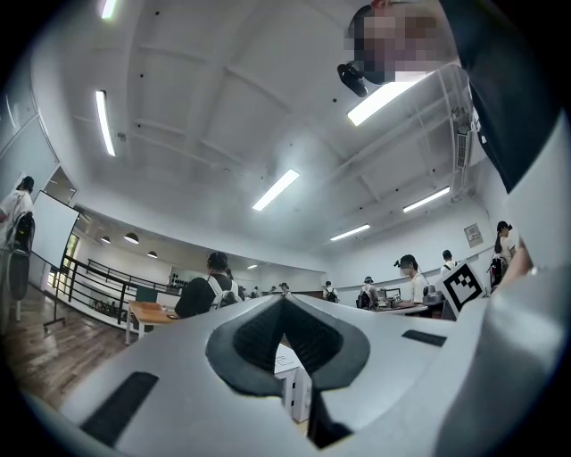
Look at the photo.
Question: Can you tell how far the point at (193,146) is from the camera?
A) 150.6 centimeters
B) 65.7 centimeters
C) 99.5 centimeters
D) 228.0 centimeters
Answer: D)

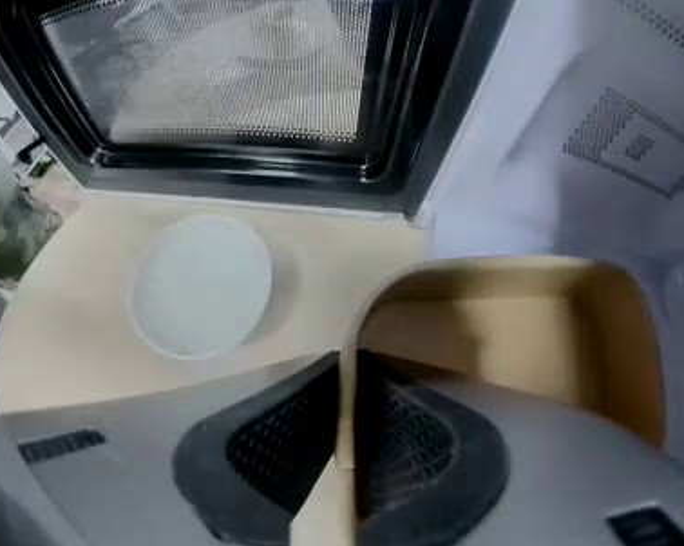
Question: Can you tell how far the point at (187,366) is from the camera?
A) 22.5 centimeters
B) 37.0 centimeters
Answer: A)

